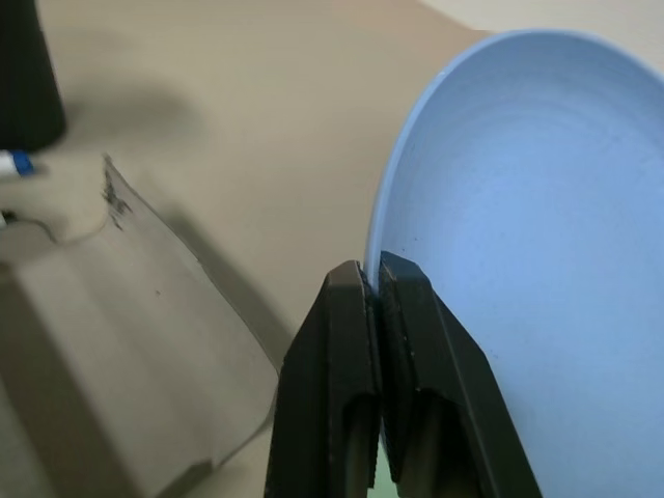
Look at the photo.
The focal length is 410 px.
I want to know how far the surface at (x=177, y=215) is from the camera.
10.9 in

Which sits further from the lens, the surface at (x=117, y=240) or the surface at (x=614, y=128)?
The surface at (x=117, y=240)

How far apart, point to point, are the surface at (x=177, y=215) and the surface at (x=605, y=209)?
9.5 in

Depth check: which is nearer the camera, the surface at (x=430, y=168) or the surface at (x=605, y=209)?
The surface at (x=430, y=168)

